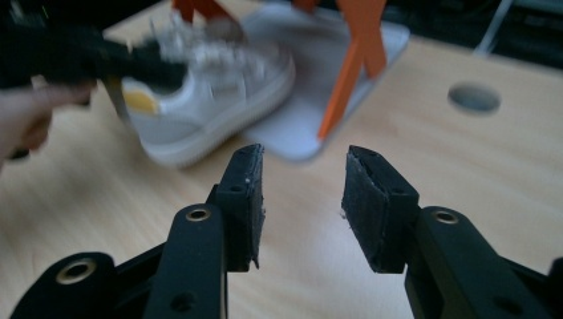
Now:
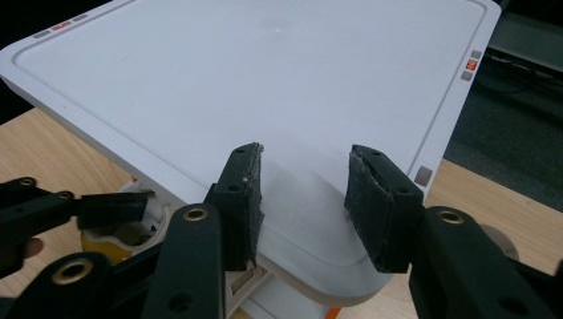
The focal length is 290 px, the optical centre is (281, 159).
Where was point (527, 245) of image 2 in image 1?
[510, 99]
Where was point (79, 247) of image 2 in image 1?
[124, 123]
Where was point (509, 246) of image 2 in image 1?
[489, 97]
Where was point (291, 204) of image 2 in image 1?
moved
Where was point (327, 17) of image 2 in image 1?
out of view
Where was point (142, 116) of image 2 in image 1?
out of view
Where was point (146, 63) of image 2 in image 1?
out of view
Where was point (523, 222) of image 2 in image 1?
[508, 84]
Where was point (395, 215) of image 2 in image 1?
on the gripper
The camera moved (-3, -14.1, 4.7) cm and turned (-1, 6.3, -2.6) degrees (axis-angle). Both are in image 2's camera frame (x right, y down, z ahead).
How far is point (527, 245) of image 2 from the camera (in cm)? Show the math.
Same point in image 1: (510, 99)
Lens distortion: small
With the camera's turn undone = (510, 99) rotated by (1, -6.3, 2.6) degrees = (465, 107)
Shift in y = 107 − 245 = -138 px
Pixels from centre = 107 − 159 = -52 px
Depth = (focal length × move down − pixels from centre × move ahead) ÷ shift = (290 × (-14.1) − (-52) × 4.7) ÷ (-138) = (-4089 − (-244.4)) ÷ (-138) = -3844.6 ÷ (-138) = 27.9 cm
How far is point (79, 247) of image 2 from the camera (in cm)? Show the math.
Same point in image 1: (124, 123)
Lens distortion: small
With the camera's turn undone = (124, 123) rotated by (1, -6.3, 2.6) degrees = (82, 107)
Shift in y = 107 − 247 = -140 px
Pixels from centre = 107 − 159 = -52 px
Depth = (focal length × move down − pixels from centre × move ahead) ÷ shift = (290 × (-14.1) − (-52) × 4.7) ÷ (-140) = (-4089 − (-244.4)) ÷ (-140) = -3844.6 ÷ (-140) = 27.5 cm
